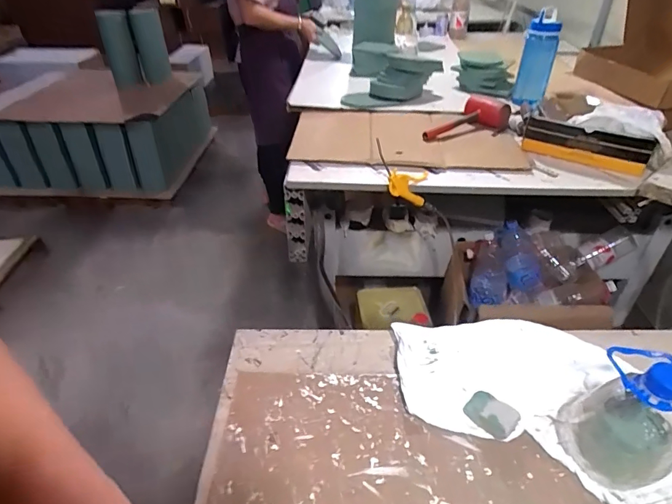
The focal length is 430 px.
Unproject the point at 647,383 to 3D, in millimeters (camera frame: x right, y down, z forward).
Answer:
(284, 120, 384)

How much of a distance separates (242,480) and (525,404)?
0.331 meters

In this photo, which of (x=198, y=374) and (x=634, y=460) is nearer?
(x=634, y=460)

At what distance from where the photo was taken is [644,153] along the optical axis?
1.051m

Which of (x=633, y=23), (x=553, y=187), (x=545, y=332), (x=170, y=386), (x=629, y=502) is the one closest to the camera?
(x=629, y=502)

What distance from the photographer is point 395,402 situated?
517 millimetres

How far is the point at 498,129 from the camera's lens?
1316 mm

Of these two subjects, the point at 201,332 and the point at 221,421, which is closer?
the point at 221,421

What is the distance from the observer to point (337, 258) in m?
1.623

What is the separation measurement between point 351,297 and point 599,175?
3.724ft

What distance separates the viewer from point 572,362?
0.548m

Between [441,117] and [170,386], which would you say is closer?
[441,117]

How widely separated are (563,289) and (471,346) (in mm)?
924

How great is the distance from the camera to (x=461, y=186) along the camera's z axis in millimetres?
1069

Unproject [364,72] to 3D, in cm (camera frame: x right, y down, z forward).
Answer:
(12.6, -79.5, 190.8)

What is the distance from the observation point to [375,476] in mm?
444

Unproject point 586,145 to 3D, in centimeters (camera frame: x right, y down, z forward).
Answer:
(65.1, -27.7, 110.7)

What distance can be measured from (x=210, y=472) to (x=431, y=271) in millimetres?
1274

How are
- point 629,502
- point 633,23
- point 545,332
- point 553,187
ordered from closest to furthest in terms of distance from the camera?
point 629,502, point 545,332, point 553,187, point 633,23

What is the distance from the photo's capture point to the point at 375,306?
1626 millimetres

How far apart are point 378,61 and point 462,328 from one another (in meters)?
1.594

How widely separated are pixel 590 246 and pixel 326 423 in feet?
4.116

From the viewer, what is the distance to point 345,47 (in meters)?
2.541
